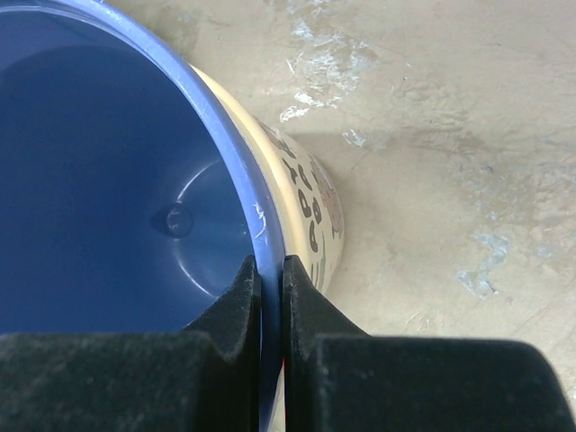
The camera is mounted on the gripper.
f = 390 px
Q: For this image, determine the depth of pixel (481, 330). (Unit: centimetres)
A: 34.9 centimetres
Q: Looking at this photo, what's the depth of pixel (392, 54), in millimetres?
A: 380 millimetres
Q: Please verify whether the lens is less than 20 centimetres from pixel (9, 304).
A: no
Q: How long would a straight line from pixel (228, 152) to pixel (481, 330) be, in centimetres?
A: 32.2 centimetres
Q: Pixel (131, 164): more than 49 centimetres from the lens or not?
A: no
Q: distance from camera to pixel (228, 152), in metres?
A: 0.120 metres
